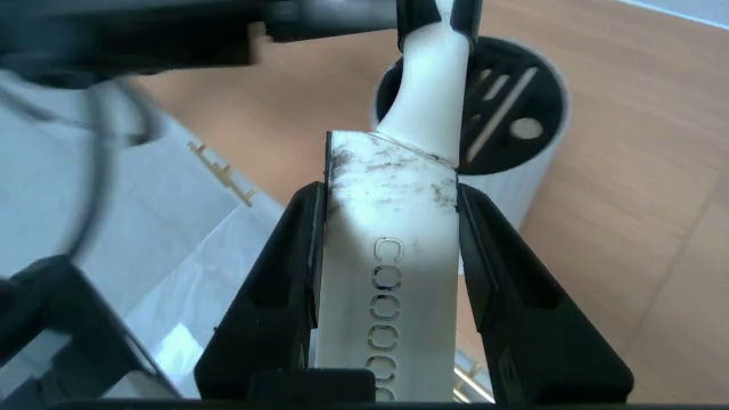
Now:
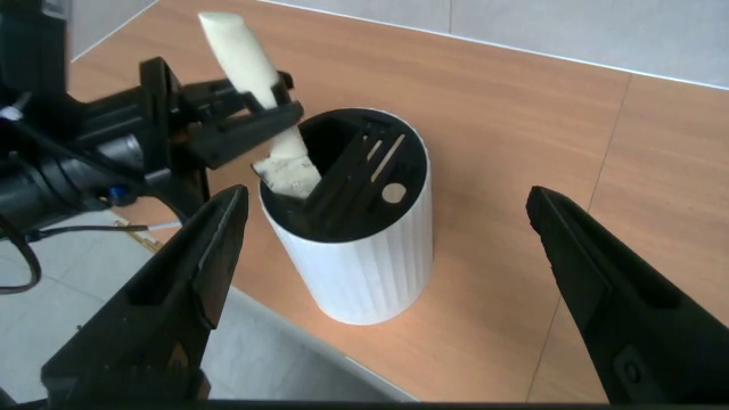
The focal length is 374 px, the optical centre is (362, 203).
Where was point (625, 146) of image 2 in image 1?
out of view
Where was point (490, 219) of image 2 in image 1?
[584, 194]
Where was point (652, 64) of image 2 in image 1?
out of view
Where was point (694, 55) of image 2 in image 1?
out of view
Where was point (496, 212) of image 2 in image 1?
[592, 188]
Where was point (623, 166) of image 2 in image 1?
out of view
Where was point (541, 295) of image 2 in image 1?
[633, 285]
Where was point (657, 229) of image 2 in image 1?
out of view
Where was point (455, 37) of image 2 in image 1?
out of view
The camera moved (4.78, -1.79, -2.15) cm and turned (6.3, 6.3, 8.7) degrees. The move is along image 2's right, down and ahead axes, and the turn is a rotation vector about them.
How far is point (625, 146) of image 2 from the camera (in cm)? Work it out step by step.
In image 1: out of view, so can't triangulate
Estimated depth ≈ 52.1 cm
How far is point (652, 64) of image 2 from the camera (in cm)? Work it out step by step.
In image 1: out of view, so can't triangulate
Estimated depth ≈ 56.2 cm
